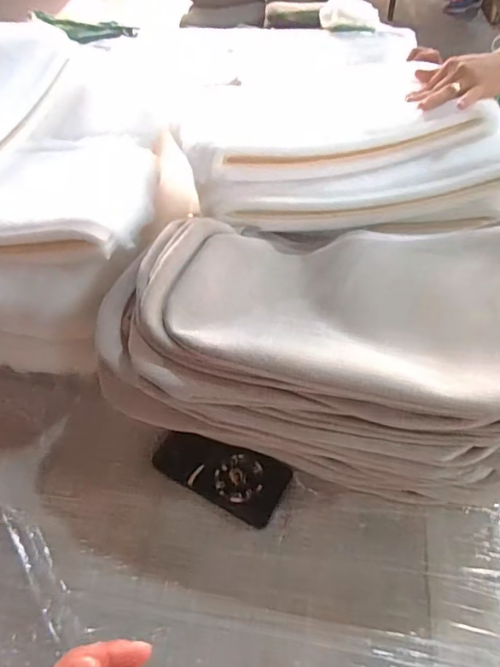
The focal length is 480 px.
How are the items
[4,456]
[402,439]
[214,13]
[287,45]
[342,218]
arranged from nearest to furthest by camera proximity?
[402,439] < [4,456] < [342,218] < [287,45] < [214,13]

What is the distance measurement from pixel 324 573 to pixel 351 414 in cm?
18.8

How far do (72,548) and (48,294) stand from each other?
0.30 meters

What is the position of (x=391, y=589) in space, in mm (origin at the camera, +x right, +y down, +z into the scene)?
(148, 268, 500)

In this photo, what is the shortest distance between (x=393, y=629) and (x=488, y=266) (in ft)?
1.29

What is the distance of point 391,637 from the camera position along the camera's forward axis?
47.6 cm

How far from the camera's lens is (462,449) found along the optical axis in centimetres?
45.9

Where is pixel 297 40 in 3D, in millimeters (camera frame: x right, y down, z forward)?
(132, -816, 1333)

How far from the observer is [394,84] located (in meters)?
1.11

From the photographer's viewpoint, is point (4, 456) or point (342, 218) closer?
point (4, 456)

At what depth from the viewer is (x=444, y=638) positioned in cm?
47.5

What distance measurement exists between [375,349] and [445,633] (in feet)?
0.96

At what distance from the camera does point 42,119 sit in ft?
2.34

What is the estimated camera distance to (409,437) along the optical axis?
18.17 inches

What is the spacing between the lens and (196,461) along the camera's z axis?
0.59 m

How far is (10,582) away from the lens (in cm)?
52.0

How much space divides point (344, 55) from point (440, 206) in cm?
77.1

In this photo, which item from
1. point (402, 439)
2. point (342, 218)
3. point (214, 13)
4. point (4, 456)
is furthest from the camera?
point (214, 13)

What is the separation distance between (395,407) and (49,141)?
0.60m

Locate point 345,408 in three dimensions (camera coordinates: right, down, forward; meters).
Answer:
(0.092, 0.072, 0.461)

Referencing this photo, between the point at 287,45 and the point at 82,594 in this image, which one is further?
the point at 287,45

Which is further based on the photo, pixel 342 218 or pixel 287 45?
pixel 287 45

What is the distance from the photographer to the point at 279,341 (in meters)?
0.48
